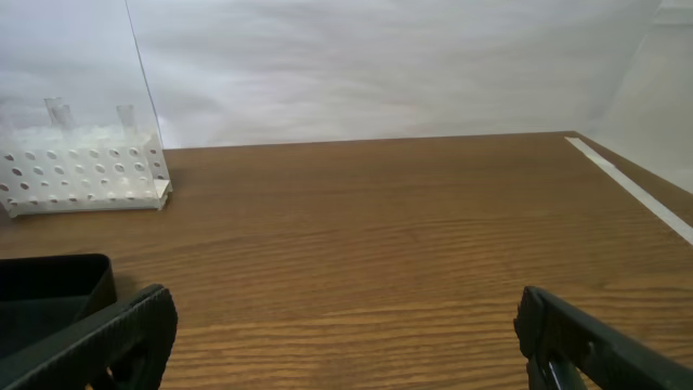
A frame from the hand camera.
[request] Relative distance to fingertips: is the rack at (80, 172) or the black tray at (49, 287) closer? Reply in plain English.
[reply] The nearer one: the black tray.
